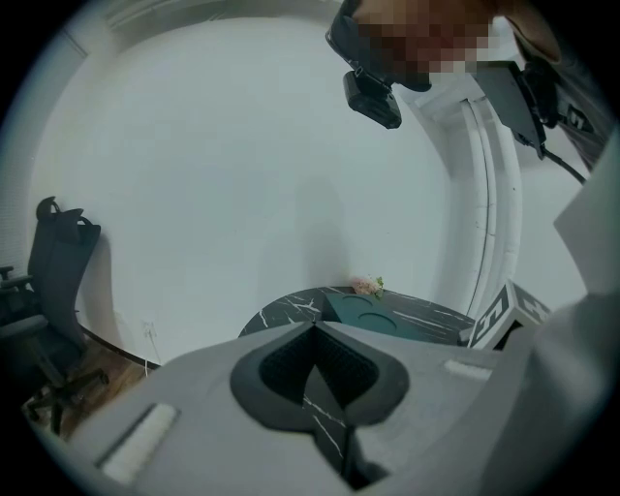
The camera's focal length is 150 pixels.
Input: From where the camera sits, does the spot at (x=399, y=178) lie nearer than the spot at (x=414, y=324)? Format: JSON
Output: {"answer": false}
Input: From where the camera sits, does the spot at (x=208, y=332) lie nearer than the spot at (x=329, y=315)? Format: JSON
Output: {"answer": false}
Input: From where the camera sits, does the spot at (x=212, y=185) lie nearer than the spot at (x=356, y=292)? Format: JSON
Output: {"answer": true}
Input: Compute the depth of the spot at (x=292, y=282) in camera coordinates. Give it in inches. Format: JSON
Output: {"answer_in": 23.2}
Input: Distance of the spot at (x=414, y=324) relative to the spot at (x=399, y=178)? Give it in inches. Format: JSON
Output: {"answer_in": 27.0}
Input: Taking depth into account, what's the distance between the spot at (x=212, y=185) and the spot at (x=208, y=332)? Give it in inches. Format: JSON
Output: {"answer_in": 24.7}
